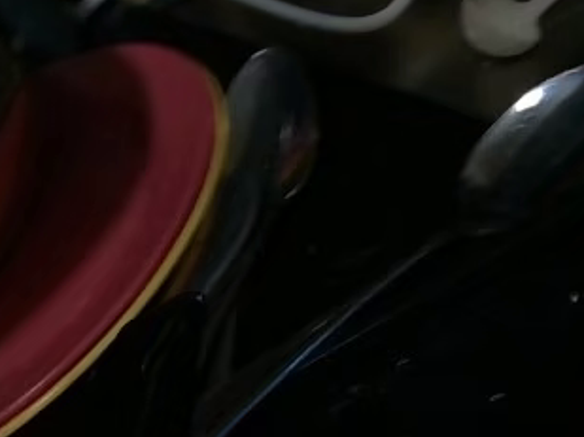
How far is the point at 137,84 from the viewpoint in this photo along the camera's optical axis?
0.318 m

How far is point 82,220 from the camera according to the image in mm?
277

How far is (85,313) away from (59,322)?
0.034 feet

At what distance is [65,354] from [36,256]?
0.183ft

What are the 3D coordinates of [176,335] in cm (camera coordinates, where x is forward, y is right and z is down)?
(9.4, -1.4, 1.5)

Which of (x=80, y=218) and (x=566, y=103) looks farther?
(x=80, y=218)

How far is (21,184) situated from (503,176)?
0.541 ft

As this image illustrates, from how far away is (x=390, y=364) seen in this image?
0.652 feet

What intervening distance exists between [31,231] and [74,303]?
0.047 m

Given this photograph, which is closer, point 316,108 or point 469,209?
point 469,209

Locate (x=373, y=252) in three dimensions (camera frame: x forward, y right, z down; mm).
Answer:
(231, 25, 11)

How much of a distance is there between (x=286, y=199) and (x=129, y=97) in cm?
9.5

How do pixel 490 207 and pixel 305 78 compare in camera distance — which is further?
pixel 305 78

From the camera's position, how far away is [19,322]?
0.252 m

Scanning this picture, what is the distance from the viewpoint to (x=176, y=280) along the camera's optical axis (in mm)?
240

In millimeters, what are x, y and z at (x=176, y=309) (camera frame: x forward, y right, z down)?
(98, -15, 12)

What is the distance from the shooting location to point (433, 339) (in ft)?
0.652

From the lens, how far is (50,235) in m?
0.278

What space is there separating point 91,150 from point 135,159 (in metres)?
0.024

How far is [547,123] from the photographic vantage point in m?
0.220

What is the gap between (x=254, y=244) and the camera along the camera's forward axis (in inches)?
9.82
